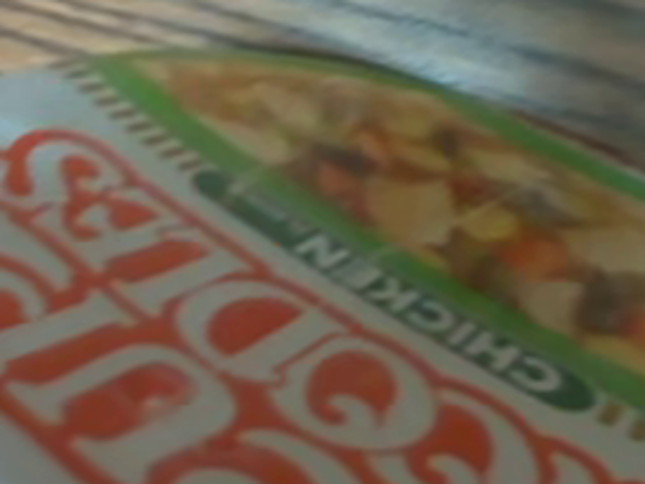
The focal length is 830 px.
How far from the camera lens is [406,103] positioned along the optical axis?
4.72 inches

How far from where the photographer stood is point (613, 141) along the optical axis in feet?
0.39

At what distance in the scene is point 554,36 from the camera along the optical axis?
0.382 feet

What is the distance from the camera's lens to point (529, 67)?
119 millimetres

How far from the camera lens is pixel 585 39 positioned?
0.379 ft

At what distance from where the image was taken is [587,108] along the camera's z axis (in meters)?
0.12

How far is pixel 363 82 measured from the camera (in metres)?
0.12

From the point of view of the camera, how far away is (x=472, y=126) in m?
0.12

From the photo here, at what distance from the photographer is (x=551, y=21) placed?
0.12 m
